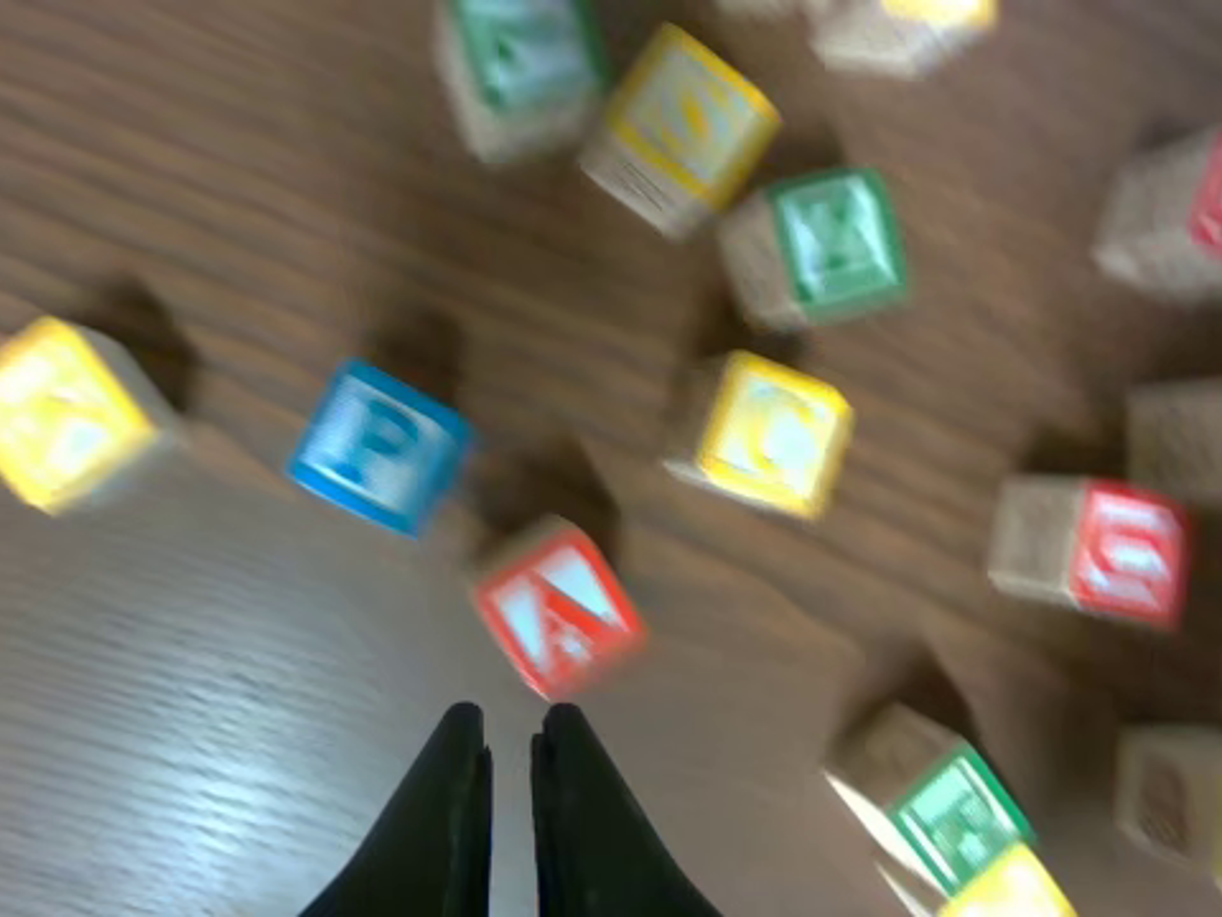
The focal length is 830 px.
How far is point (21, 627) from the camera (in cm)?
20.5
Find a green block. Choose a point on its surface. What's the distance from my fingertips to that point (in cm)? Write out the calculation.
Where the fingertips would meet: at (496, 752), depth ≈ 9.5 cm
Green block: at (831, 243), depth ≈ 19.6 cm
Ahead = object depth − fingertip depth = 19.6 − 9.5 = 10.1 cm
Right of the fingertips ≈ 7.9 cm
Down from the fingertips ≈ -8.5 cm
Total distance = √(ahead² + right² + down²) = √(10.1² + 7.9² + (-8.5)²) = 15.4 cm
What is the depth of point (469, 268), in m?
0.216
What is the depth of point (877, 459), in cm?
23.1
